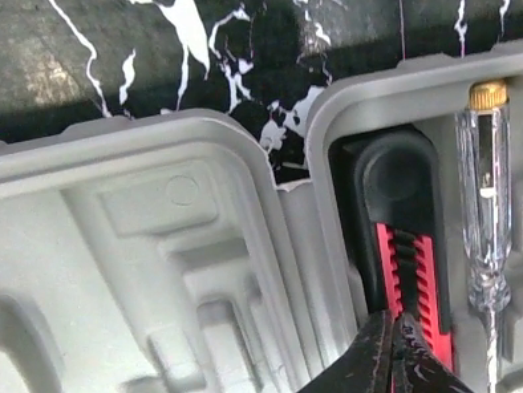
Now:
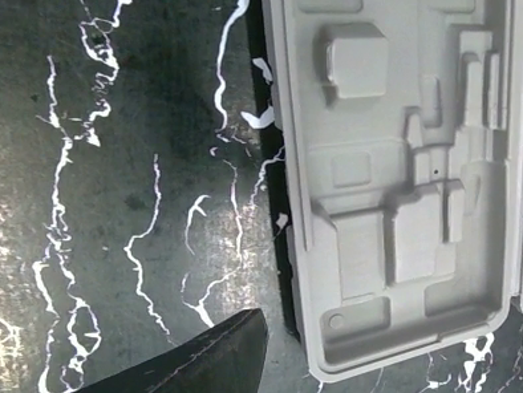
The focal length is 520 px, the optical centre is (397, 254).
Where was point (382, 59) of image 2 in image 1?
[7, 373]
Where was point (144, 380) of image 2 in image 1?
on the gripper
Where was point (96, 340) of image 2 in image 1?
out of view
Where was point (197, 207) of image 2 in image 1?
out of view
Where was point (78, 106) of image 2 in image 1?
out of view
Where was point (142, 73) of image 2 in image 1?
out of view
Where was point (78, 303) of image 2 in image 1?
out of view
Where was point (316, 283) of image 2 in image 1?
out of view
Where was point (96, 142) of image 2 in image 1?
out of view
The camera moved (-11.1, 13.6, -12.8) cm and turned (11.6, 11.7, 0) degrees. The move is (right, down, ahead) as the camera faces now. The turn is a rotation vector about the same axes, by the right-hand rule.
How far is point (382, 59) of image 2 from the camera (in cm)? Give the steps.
In image 1: (7, 373)
Lens distortion: too large to triangulate
Depth by eye ~ 22.3 cm
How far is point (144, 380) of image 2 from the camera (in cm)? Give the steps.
In image 1: it moves with the camera, so can't triangulate
Depth by eye ~ 9.0 cm
